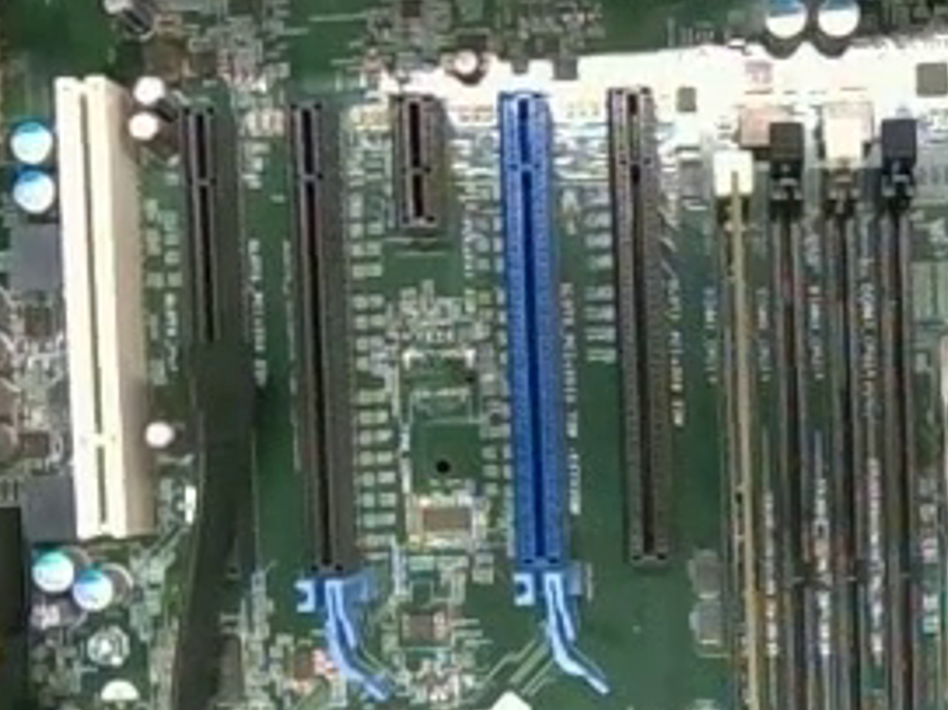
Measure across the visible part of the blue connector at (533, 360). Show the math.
Physical span ≈ 11.0 cm
Edge pixels: (507, 95), (564, 670)
Span in the image = √((564 - 507)² + (670 - 95)²) = 578 px
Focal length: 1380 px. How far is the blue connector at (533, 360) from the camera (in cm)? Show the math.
Distance = focal length · physical span / span in the image = 1380 · 11.0 / 578 = 26.3 cm
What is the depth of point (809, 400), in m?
0.266
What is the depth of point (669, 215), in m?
0.266
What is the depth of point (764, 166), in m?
0.263
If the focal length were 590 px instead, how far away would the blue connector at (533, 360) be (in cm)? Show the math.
Distance = focal length · physical span / span in the image = 590 · 11.0 / 578 = 11.2 cm
